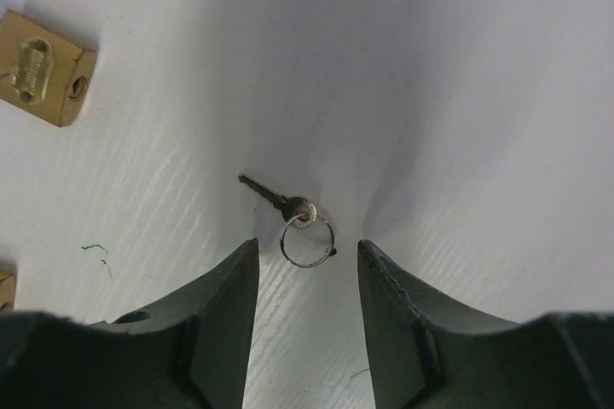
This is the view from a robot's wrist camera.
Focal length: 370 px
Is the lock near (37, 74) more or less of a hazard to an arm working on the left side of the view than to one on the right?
more
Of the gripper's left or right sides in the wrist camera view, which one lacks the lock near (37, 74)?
right
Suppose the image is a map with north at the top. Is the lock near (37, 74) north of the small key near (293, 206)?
yes
